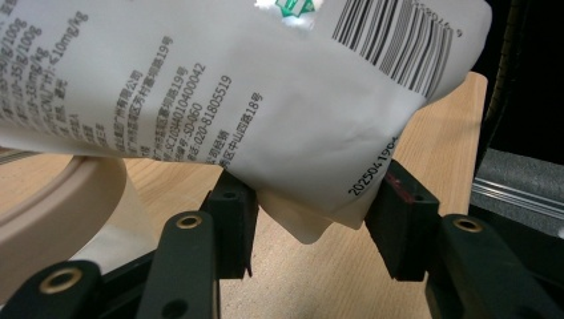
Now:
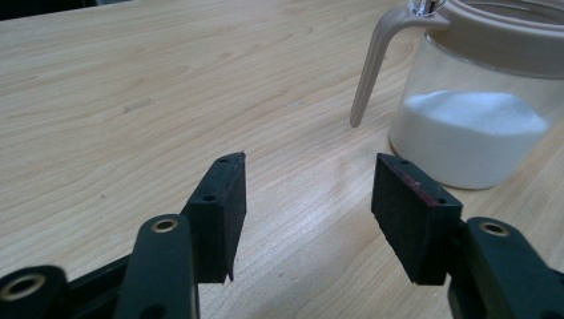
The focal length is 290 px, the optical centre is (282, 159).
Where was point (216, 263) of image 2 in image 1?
on the gripper
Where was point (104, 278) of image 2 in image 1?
on the gripper
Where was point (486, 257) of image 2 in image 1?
on the gripper
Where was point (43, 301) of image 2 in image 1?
on the gripper
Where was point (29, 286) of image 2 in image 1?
on the gripper
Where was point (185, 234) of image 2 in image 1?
on the gripper
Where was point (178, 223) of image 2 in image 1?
on the gripper
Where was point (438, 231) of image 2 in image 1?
on the gripper
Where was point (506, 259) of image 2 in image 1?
on the gripper
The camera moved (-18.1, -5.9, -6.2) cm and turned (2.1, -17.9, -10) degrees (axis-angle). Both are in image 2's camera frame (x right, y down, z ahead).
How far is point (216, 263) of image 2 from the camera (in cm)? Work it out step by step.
Same point in image 1: it moves with the camera, so can't triangulate
Depth by eye ≈ 7.7 cm
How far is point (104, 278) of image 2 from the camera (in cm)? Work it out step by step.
Same point in image 1: it moves with the camera, so can't triangulate
Depth by eye ≈ 6.4 cm
